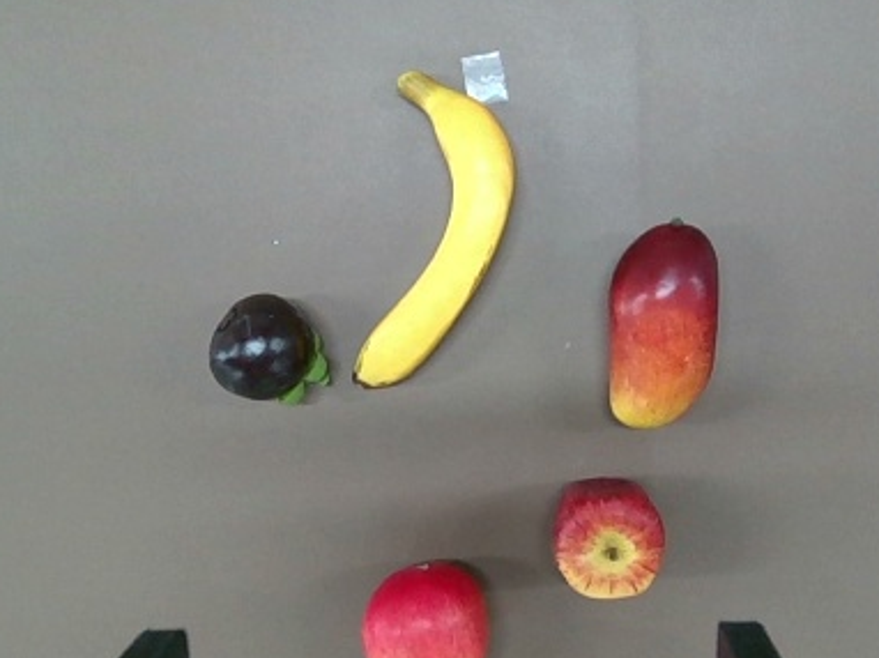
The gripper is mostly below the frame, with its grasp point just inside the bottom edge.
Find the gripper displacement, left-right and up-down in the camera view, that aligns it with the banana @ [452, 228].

left 2.8cm, then up 7.7cm

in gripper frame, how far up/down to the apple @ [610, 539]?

down 9.9cm

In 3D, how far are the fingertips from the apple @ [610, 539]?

35.5cm

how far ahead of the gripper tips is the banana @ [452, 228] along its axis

36.8cm

